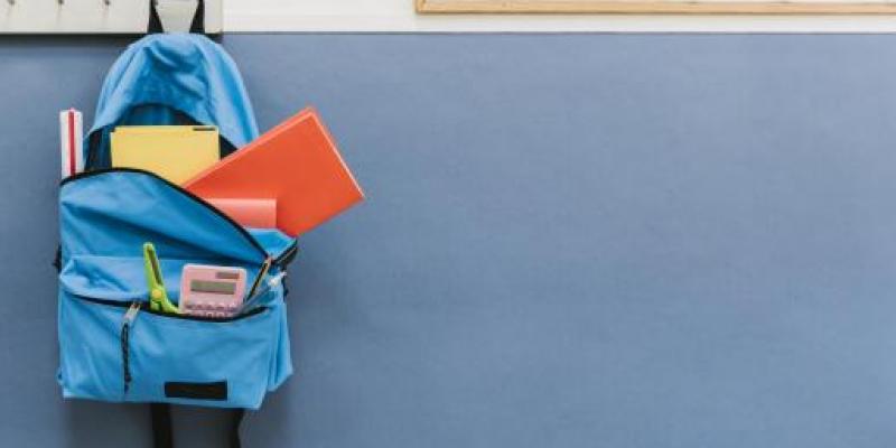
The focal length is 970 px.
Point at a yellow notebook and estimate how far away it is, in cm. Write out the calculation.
Pixel: (166, 149)
Edges: (111, 147), (220, 152)
Size in pixels = √((220 - 111)² + (152 - 147)²) = 109 px
Actual size ≈ 13.3 cm
Depth = focal length × actual size / size in pixels = 970 × 13.3 / 109 = 118.4 cm
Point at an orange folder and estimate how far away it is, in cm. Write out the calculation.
Pixel: (282, 177)
Edges: (186, 188), (347, 170)
Size in pixels = √((347 - 186)² + (188 - 170)²) = 162 px
Actual size ≈ 19.5 cm
Depth = focal length × actual size / size in pixels = 970 × 19.5 / 162 = 116.8 cm
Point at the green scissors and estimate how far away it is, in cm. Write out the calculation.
Pixel: (156, 282)
Edges: (145, 243), (164, 311)
Size in pixels = √((164 - 145)² + (311 - 243)²) = 71 px
Actual size ≈ 8.1 cm
Depth = focal length × actual size / size in pixels = 970 × 8.1 / 71 = 110.7 cm
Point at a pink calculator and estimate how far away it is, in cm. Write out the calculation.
Pixel: (212, 290)
Edges: (180, 292), (244, 288)
Size in pixels = √((244 - 180)² + (292 - 288)²) = 64 px
Actual size ≈ 7.4 cm
Depth = focal length × actual size / size in pixels = 970 × 7.4 / 64 = 112.2 cm
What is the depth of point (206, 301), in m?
1.126
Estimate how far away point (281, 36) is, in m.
1.286
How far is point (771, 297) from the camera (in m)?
1.372
